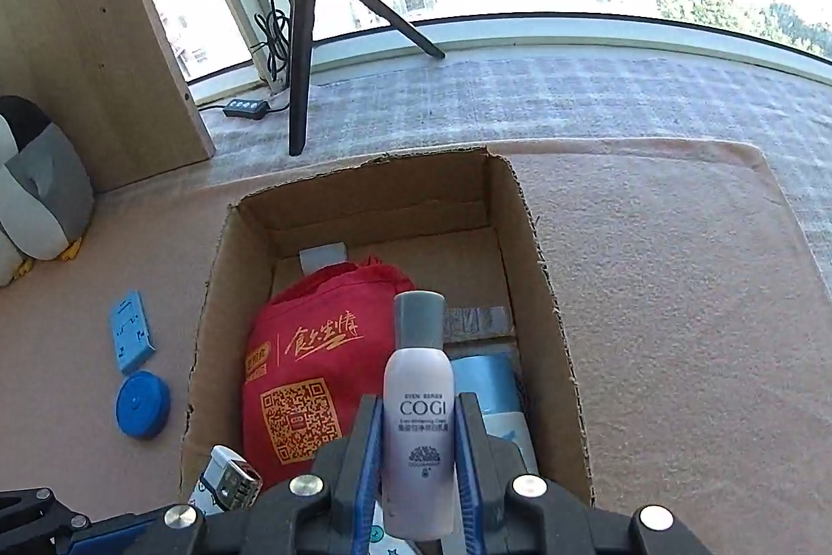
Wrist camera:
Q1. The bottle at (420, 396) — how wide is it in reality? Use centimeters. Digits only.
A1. 1.8

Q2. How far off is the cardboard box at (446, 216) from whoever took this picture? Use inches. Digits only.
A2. 10.2

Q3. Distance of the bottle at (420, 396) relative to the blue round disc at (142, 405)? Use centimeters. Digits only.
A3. 23.6

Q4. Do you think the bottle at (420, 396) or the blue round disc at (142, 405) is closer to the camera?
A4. bottle

